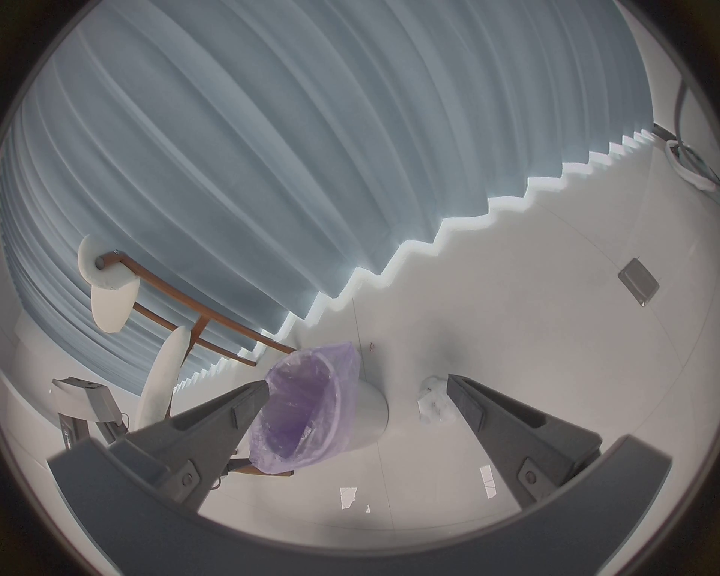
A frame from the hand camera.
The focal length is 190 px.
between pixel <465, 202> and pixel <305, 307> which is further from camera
Pixel <305, 307>.
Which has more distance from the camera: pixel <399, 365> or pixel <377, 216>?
Pixel <377, 216>.
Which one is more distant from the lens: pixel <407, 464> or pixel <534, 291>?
Pixel <534, 291>.
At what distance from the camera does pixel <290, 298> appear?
754 mm.
